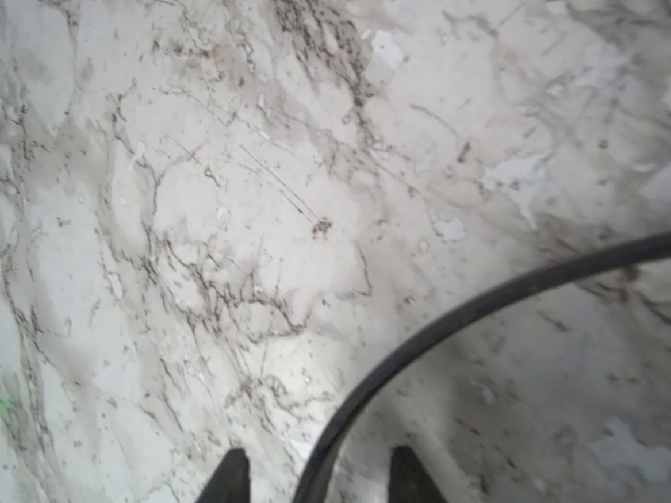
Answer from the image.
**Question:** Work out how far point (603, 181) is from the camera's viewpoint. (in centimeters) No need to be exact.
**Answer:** 11

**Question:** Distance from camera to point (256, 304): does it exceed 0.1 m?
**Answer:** Yes

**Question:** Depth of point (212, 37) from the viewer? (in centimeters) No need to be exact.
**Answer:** 17

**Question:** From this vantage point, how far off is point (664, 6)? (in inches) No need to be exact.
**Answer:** 4

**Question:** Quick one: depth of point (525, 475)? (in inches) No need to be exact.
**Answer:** 4

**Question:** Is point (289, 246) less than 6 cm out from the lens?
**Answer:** No

